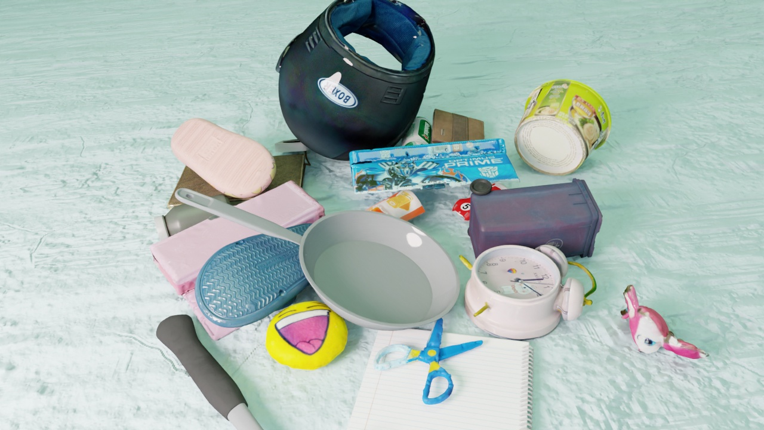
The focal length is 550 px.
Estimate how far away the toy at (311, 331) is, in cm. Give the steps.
Edge pixels: (265, 335), (347, 335)
True size ≈ 9.4 cm
Size in the image = 347 − 265 = 82 px
Distance from the camera = focal length × true size / size in the image = 550 × 9.4 / 82 = 63.0 cm
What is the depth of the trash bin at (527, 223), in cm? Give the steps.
Edge pixels: (469, 218), (602, 218)
True size ≈ 17.8 cm
Size in the image = 602 − 469 = 133 px
Distance from the camera = focal length × true size / size in the image = 550 × 17.8 / 133 = 73.6 cm
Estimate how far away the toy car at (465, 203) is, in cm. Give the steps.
Edge pixels: (459, 215), (497, 183)
True size ≈ 7.7 cm
Size in the image = √((497 − 459)² + (215 − 183)²) = 50 px
Distance from the camera = focal length × true size / size in the image = 550 × 7.7 / 50 = 84.7 cm
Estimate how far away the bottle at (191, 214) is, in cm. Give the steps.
Edge pixels: (156, 229), (227, 199)
True size ≈ 11.5 cm
Size in the image = √((227 − 156)² + (229 − 199)²) = 77 px
Distance from the camera = focal length × true size / size in the image = 550 × 11.5 / 77 = 82.1 cm
